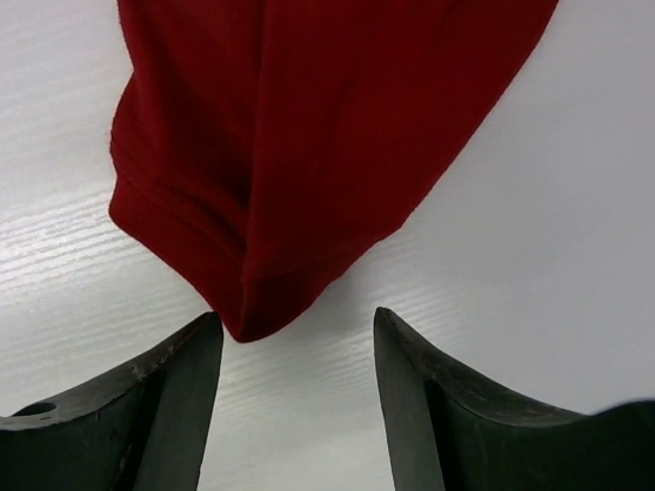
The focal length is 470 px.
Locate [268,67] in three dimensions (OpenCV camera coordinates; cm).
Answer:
(-1.8, -5.3, 13.9)

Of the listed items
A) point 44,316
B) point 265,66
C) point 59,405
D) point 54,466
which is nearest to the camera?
point 54,466

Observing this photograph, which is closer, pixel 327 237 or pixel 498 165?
pixel 327 237

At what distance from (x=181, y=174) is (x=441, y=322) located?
0.11m

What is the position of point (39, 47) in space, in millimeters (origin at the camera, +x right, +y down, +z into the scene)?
(-96, -66, 152)

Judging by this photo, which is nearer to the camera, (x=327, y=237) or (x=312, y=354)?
(x=327, y=237)

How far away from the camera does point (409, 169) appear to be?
15.5cm

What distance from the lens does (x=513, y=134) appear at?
0.570 feet

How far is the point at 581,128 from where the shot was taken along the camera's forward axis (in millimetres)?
176

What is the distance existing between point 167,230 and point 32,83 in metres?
0.07

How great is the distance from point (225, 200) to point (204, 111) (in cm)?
2.8

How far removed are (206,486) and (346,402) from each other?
6.9cm

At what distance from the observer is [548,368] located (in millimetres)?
194

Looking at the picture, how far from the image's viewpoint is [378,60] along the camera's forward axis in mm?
146

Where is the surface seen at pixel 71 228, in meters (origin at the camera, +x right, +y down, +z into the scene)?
(-0.092, -0.006, 0.164)

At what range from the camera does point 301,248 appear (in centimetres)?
14.9

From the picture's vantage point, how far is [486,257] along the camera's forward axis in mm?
182

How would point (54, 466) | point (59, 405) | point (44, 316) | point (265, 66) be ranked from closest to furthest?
point (54, 466)
point (59, 405)
point (265, 66)
point (44, 316)

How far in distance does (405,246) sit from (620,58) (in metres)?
0.10

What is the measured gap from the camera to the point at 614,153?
0.18m

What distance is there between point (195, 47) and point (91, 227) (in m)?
0.07

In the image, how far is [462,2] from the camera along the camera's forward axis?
0.478 feet
